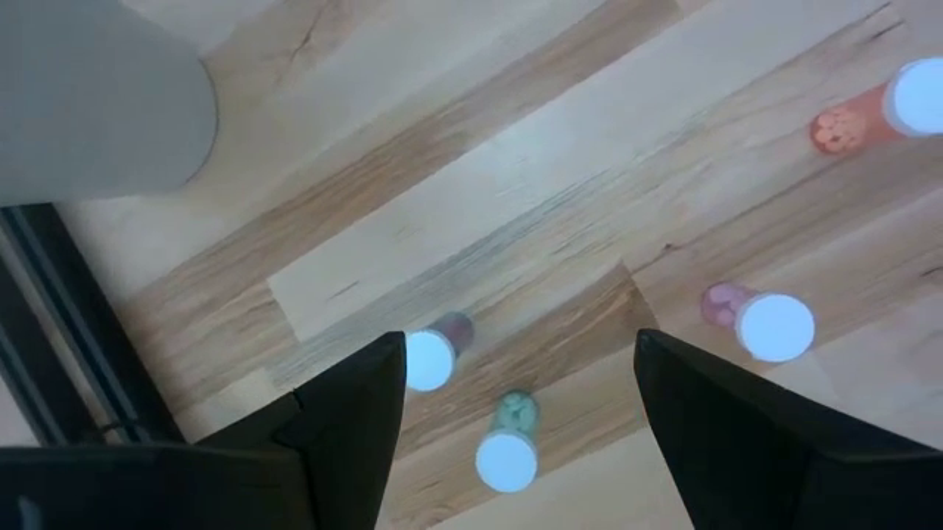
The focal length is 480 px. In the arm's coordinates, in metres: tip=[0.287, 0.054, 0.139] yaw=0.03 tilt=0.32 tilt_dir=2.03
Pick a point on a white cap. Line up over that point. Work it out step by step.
White cap: at (774, 317)
Going straight down, the gripper lands at: (534, 290)
Gap right in the image ≈ 0.093 m
Gap up in the image ≈ -0.003 m
Image right, in the arm's axes = (cos(yaw), sin(yaw)) = (cos(0.03), sin(0.03)) = (1.000, 0.030)
Image up, in the arm's axes = (-sin(yaw), cos(yaw)) = (-0.030, 1.000)
Move = gap right × image right + gap up × image up = 0.093 × (1.000, 0.030) + (-0.003) × (-0.030, 1.000) = (0.093, 0.000) m
Target = tip + move = (0.287, 0.054) + (0.093, 0.000) = (0.380, 0.054) m
Distance to move = √(0.093² + 0.000²) = 0.093 m
Already lined up (within 0.02 m)? 0.093 ≥ 0.02, so no
